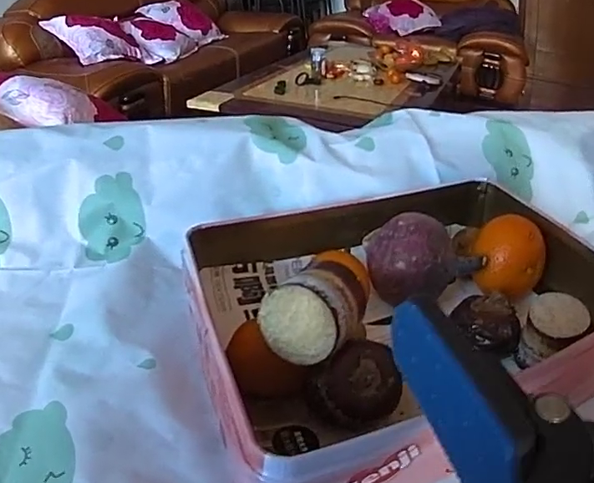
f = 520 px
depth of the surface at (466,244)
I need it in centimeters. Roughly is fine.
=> roughly 30 centimeters
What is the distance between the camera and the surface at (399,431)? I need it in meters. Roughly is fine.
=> roughly 0.15 meters
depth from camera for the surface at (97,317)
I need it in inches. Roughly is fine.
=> roughly 10 inches
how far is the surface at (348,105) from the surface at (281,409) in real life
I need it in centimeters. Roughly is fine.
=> roughly 155 centimeters
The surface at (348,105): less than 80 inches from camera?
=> yes
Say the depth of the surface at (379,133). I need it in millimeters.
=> roughly 353 millimeters
